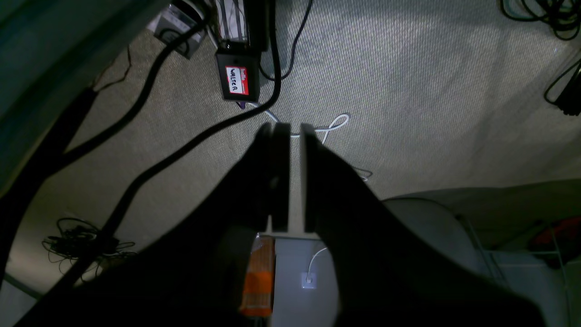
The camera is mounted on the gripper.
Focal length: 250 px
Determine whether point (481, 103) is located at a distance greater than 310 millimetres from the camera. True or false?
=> True.
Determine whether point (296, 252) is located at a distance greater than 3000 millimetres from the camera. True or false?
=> False.
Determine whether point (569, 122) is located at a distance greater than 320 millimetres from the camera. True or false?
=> True.
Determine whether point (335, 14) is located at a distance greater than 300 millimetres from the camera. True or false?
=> True.
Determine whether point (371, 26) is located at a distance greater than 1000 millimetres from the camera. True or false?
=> False.
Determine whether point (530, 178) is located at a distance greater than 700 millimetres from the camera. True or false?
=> True.
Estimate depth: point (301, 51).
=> 615 millimetres.
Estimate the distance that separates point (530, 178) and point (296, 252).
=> 1190 millimetres.
